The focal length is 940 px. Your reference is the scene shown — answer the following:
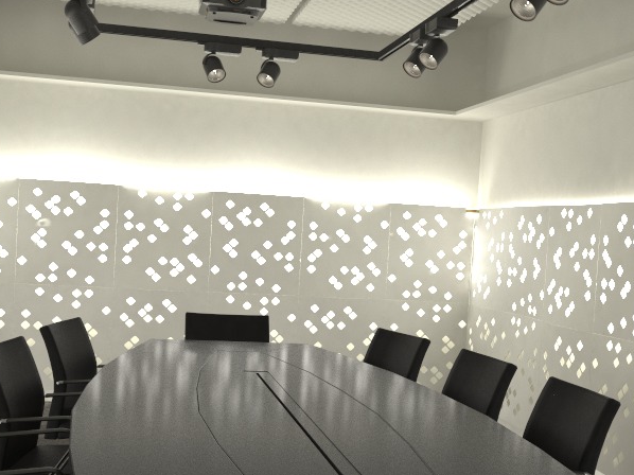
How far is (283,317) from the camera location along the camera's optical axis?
6.20 metres

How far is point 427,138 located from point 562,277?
5.92 feet

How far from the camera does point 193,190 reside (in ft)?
20.0

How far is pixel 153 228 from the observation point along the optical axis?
6.03 meters

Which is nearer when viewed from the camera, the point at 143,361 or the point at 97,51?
the point at 143,361

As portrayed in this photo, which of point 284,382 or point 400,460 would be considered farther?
point 284,382

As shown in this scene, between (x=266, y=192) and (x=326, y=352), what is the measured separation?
92.2 inches

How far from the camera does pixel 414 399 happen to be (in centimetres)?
305

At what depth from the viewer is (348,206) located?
20.6 feet

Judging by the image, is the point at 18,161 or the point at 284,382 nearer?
the point at 284,382

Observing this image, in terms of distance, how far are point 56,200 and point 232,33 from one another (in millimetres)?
1576

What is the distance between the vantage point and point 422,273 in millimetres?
6381

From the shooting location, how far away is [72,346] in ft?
12.9

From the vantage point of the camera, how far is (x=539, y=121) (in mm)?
5654

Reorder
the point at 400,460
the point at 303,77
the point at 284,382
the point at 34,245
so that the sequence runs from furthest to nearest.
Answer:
the point at 303,77 > the point at 34,245 > the point at 284,382 > the point at 400,460

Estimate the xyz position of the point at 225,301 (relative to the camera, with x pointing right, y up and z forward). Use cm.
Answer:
(-60, -42, 613)

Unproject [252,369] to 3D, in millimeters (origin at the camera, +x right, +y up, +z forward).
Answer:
(-240, -495, 3514)

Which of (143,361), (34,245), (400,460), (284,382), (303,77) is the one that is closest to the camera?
(400,460)

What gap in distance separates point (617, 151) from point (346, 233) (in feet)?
6.85

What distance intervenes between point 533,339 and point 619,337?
37.4 inches

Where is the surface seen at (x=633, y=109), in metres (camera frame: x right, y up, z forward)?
(1.54, 0.62, 4.57)

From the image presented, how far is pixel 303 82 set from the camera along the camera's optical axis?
634 cm

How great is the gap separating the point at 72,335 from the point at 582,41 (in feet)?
10.3
